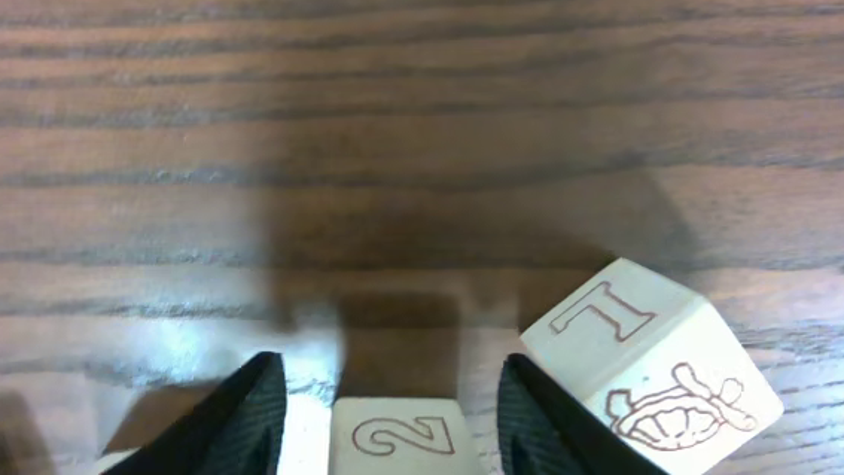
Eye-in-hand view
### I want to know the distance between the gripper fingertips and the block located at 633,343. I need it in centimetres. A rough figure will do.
5

